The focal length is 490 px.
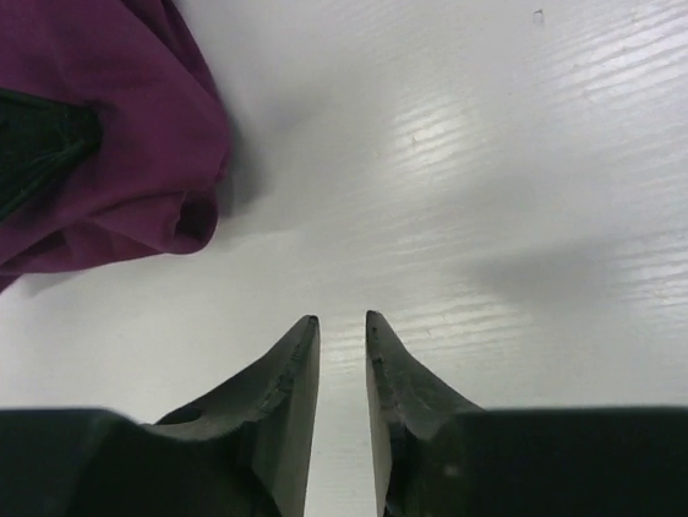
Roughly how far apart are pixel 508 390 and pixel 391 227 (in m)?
0.084

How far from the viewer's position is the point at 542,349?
0.625ft

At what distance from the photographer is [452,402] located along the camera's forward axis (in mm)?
81

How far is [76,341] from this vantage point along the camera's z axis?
0.310 metres

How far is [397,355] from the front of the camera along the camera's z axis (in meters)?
0.106

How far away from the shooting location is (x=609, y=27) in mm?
160

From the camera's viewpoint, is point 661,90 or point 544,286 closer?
point 661,90

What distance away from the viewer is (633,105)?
0.162m

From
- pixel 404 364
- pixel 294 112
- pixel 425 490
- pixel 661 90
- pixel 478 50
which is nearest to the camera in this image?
pixel 425 490

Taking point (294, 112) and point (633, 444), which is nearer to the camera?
point (633, 444)

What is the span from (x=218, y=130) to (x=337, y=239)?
0.068m

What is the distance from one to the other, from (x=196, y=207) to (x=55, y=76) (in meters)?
0.071

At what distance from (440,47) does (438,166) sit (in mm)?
45

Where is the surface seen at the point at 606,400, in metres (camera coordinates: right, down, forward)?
(0.103, 0.055, 0.184)

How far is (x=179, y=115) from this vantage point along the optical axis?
0.189m

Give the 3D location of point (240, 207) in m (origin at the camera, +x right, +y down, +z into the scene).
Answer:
(-0.050, -0.025, 0.236)

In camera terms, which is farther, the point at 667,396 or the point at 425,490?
the point at 667,396

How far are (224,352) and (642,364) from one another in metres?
0.195

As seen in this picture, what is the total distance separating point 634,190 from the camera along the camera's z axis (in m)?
0.167

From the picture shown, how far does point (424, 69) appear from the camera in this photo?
0.188 m

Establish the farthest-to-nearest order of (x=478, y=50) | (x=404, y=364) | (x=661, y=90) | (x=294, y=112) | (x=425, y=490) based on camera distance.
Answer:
(x=294, y=112)
(x=478, y=50)
(x=661, y=90)
(x=404, y=364)
(x=425, y=490)

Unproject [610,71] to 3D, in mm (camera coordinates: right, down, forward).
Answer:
(91, -64, 162)

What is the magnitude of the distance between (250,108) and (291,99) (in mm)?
22
